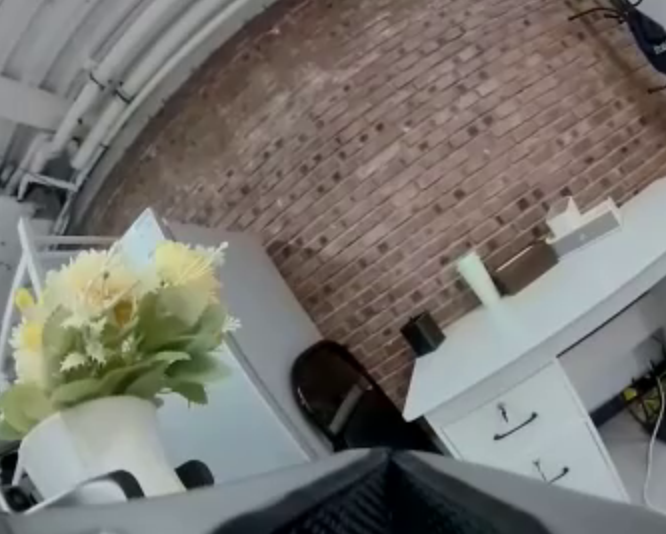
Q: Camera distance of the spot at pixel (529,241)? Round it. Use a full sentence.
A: From where the picture was taken, the spot at pixel (529,241) is about 1.05m away.
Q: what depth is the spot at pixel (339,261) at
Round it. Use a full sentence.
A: Looking through the camera, the spot at pixel (339,261) is about 1.29m away.
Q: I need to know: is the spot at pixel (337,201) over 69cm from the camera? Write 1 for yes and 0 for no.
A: 1
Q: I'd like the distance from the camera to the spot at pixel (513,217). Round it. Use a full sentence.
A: The distance between the lens and the spot at pixel (513,217) is 1.07m.
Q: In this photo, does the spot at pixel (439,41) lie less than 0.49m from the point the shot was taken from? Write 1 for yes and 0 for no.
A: 0
